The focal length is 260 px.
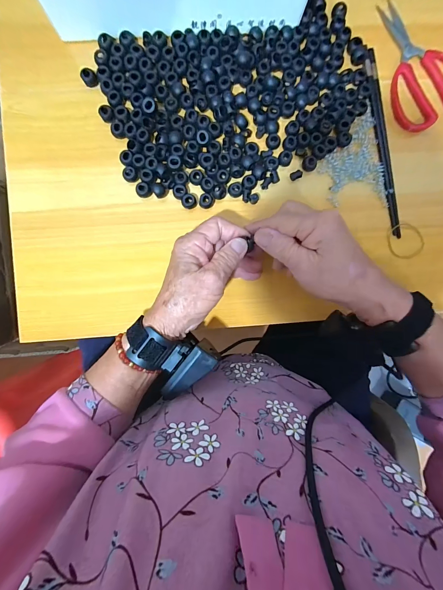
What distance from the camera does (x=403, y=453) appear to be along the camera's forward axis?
1.173ft

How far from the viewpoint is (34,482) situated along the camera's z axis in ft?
0.66

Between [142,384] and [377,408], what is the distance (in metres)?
0.35

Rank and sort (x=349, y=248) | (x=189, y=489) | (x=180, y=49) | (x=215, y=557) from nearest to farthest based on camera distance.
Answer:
(x=215, y=557) < (x=189, y=489) < (x=349, y=248) < (x=180, y=49)

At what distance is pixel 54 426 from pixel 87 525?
3.39 inches

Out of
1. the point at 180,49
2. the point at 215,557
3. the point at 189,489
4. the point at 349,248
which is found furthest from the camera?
the point at 180,49

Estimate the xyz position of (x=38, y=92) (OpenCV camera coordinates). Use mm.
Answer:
(-217, -240, 311)

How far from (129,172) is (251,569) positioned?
35.9 centimetres

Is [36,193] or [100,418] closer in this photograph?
[100,418]

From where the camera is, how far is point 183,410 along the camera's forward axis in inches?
10.92

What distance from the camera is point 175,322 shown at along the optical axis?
25.3 cm

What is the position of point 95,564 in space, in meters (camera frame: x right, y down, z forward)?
(-0.078, 0.166, 0.162)

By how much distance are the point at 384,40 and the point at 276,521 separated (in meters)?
0.54

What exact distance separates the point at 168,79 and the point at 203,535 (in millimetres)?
434

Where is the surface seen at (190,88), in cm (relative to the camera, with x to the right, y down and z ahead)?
(-3.7, -24.5, 31.1)

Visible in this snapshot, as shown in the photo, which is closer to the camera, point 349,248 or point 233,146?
point 349,248

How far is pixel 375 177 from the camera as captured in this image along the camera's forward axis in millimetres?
334

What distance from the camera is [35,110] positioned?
31.3cm

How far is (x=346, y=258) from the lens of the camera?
0.23 m

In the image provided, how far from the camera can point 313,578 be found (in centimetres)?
14.5

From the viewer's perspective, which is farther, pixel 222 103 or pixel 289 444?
pixel 222 103

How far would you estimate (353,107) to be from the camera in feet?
1.07

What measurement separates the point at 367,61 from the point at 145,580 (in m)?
0.53
